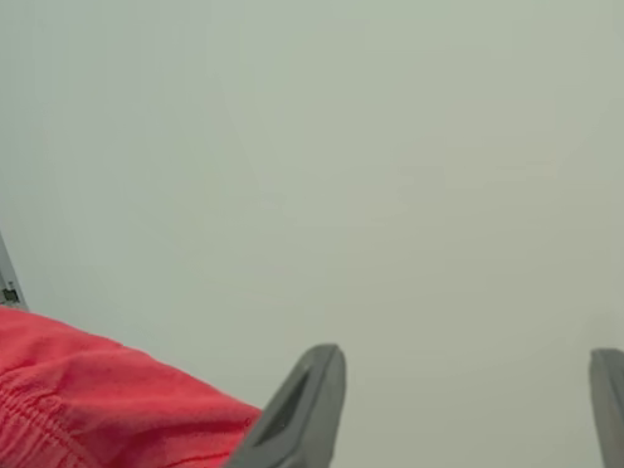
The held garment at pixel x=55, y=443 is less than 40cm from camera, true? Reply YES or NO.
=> YES.
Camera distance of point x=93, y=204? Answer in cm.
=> Approximately 96.9cm.
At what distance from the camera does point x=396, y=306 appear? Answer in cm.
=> Approximately 83.2cm.
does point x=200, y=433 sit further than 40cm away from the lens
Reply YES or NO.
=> NO.
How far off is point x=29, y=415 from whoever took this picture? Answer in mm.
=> Approximately 192mm.
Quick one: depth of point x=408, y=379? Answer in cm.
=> Approximately 84.6cm.
